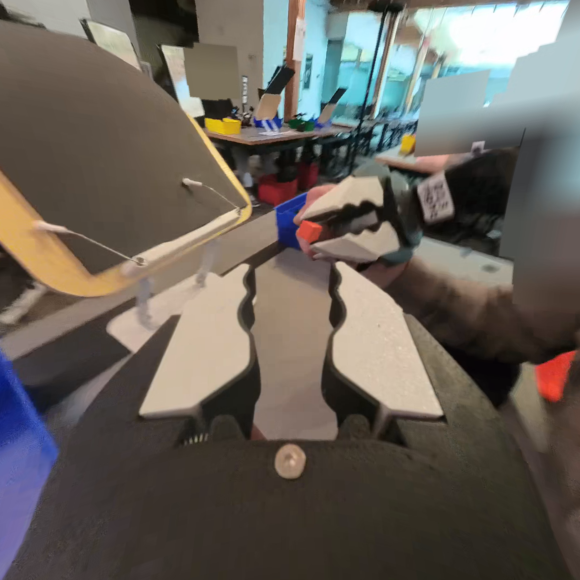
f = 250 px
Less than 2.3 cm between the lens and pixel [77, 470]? nope
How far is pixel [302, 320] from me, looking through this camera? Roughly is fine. Around 49 cm.
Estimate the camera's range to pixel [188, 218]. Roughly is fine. Around 37 cm.
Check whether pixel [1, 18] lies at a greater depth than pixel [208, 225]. yep
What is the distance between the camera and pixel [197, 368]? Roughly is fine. The camera is 7 cm from pixel [197, 368].
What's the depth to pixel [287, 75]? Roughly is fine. Pixel [287, 75] sits about 227 cm away.
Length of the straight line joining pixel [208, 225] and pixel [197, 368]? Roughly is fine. Around 33 cm, point to point.
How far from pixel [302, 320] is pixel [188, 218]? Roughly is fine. Roughly 27 cm.
